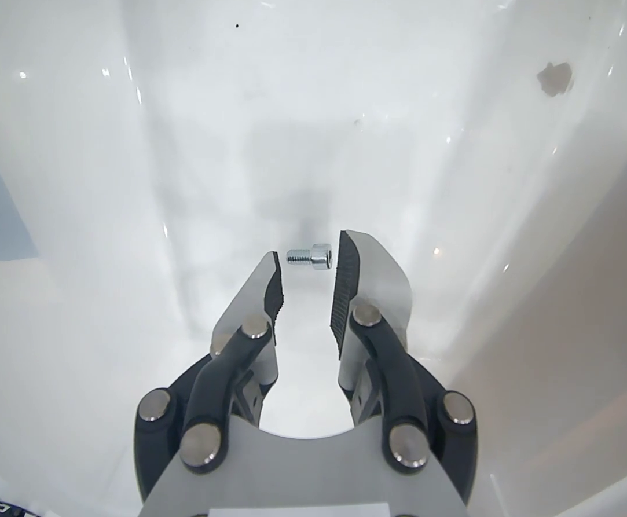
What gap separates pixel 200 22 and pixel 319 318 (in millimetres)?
162

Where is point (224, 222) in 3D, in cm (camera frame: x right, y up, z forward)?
(-4.7, 1.8, 14.8)

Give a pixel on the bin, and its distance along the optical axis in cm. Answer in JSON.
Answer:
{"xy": [535, 109], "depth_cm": 10.6}

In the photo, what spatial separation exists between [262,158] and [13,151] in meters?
0.117

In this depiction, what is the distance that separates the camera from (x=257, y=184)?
136mm

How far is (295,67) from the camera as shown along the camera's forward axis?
0.348 ft

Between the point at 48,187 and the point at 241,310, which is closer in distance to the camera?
the point at 241,310

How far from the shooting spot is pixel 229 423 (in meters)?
0.066

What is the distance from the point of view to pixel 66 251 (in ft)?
0.506

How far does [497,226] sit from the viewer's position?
135mm

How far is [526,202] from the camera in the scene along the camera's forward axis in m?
0.122

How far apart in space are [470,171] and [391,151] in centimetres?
3.9

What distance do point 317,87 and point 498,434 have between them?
0.633ft

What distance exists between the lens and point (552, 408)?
0.397 ft

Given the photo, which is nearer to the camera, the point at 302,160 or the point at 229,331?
the point at 229,331

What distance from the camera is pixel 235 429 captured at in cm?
6.5

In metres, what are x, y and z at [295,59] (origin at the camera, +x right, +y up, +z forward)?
(-0.007, 0.078, 0.104)
